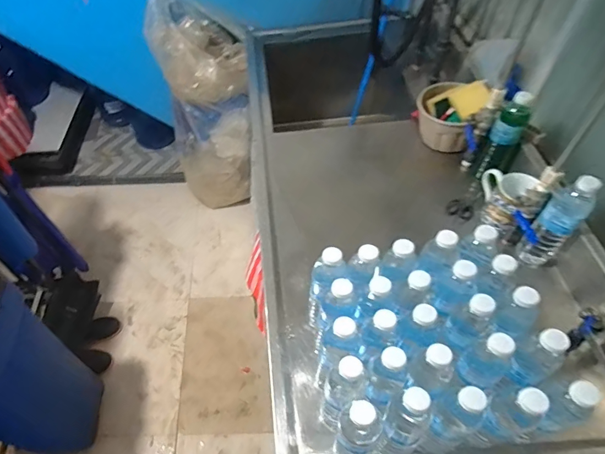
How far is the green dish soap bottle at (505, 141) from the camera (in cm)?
92.5
